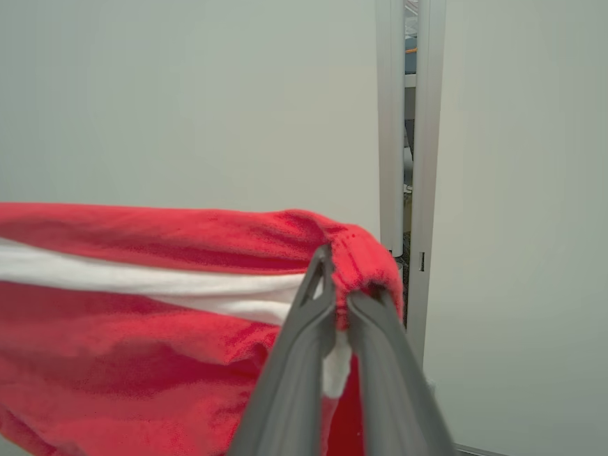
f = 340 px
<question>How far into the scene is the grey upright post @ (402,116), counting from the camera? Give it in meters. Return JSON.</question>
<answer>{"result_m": 0.453}</answer>
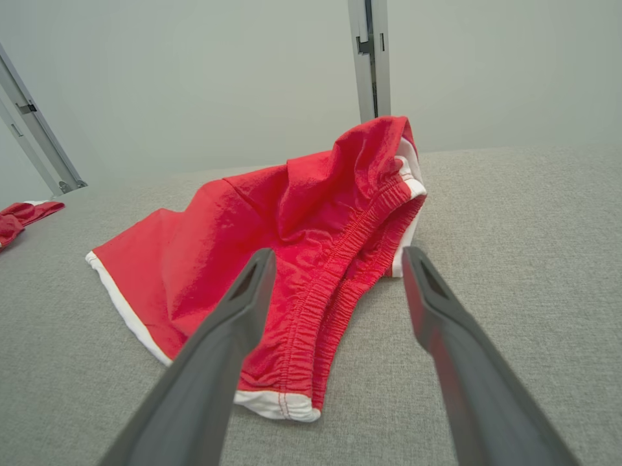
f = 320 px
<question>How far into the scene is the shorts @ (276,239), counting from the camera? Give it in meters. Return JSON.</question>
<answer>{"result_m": 0.267}</answer>
